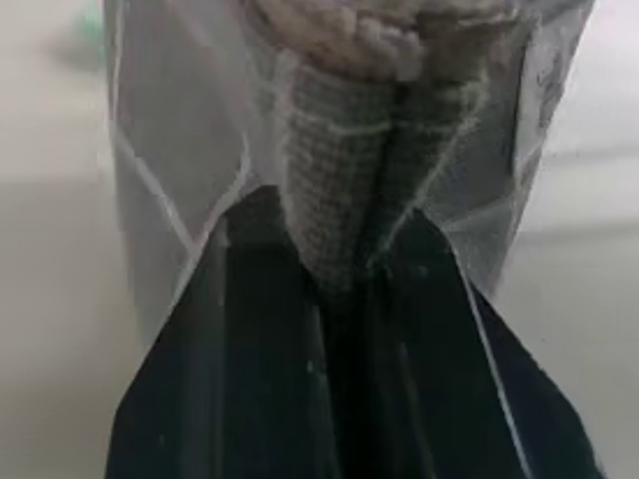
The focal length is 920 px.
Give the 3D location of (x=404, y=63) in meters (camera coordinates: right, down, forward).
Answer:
(0.005, -0.012, 0.060)

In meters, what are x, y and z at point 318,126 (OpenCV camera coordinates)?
(0.000, -0.008, 0.064)

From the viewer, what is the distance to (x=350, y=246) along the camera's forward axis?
0.229 ft

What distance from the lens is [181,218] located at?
12.6 centimetres

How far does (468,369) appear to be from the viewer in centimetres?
6.5

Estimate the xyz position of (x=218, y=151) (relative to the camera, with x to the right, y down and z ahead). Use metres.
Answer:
(-0.013, -0.011, 0.115)

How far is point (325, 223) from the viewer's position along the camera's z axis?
0.069 m

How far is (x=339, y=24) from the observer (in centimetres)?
6.0

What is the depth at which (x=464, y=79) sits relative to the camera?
0.062 meters

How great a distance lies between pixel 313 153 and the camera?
2.59 inches

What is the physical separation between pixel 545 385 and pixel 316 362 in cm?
1.7

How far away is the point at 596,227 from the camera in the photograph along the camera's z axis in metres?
0.263

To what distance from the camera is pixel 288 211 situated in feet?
0.238
